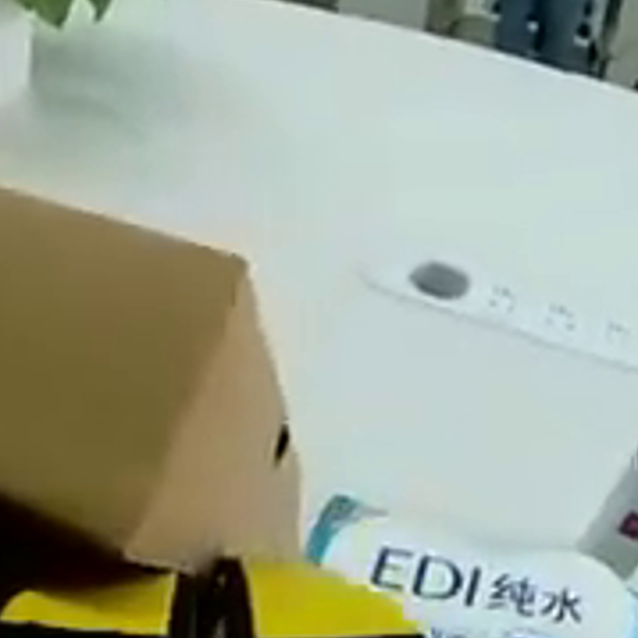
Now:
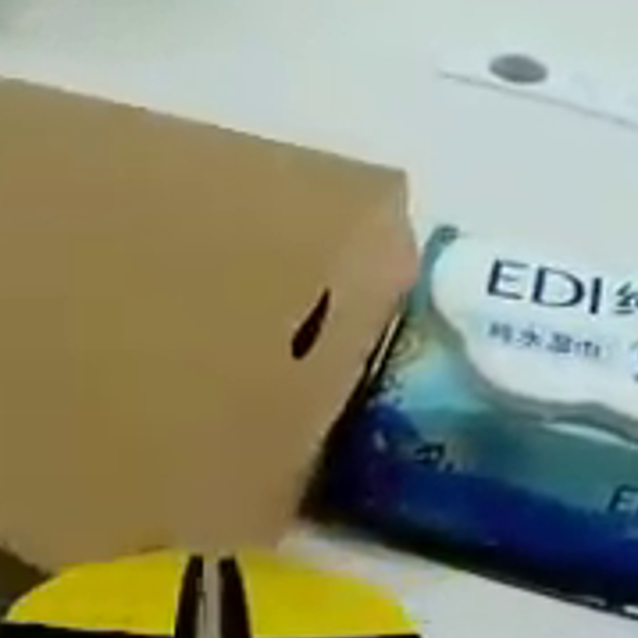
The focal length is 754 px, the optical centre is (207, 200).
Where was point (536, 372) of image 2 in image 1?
out of view
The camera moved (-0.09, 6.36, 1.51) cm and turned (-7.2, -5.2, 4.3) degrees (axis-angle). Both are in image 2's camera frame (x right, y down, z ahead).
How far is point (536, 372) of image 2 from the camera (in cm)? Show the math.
In image 1: out of view, so can't triangulate
Estimated depth ~ 18.3 cm
